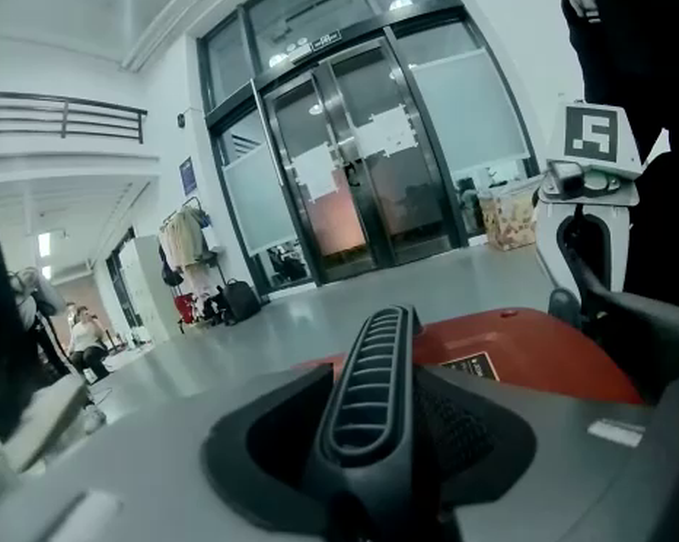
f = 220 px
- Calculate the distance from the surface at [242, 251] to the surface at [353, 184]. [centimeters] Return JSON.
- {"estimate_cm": 157}
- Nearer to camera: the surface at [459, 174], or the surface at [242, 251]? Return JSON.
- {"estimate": "surface at [459, 174]"}
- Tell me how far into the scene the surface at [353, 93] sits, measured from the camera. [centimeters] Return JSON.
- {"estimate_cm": 172}
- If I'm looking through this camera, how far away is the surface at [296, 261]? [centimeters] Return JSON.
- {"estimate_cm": 253}
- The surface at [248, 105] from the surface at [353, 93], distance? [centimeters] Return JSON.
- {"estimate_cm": 129}
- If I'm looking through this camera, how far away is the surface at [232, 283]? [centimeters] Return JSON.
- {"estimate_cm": 220}
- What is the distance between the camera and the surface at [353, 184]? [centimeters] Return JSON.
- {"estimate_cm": 199}
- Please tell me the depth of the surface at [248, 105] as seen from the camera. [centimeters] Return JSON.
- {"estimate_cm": 212}
